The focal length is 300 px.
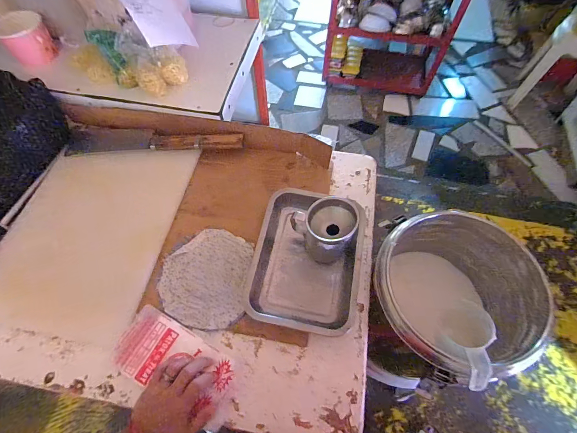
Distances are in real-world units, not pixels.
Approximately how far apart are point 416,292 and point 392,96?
1.47 meters

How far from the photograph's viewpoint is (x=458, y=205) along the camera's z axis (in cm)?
160.4

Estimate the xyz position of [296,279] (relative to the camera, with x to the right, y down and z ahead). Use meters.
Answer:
(0.015, 0.116, 0.552)

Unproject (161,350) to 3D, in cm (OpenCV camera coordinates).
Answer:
(-20.8, 22.0, 48.7)

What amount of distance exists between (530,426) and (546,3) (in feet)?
8.13

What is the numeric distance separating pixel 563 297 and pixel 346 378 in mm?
1321

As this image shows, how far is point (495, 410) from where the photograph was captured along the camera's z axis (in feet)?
3.53

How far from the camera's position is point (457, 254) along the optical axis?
0.67m

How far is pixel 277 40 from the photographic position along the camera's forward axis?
2.23m

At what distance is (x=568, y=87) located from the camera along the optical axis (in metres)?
1.70

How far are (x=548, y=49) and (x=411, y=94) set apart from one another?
31.01 inches

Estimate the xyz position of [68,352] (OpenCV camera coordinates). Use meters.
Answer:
(-0.369, 0.229, 0.501)

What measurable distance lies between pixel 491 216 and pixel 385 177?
20.45 inches

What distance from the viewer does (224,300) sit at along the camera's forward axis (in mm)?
530

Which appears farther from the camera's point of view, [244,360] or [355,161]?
[355,161]

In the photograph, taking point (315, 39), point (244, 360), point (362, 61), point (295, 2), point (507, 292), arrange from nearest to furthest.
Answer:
point (244, 360) → point (507, 292) → point (362, 61) → point (315, 39) → point (295, 2)

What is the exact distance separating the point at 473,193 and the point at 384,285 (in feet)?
4.29

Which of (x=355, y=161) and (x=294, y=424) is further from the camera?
(x=355, y=161)

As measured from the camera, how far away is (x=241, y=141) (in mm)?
659

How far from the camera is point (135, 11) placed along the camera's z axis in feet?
1.63

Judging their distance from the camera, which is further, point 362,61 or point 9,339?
point 362,61

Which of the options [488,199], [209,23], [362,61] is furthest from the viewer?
[362,61]

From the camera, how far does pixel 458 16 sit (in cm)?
146.2
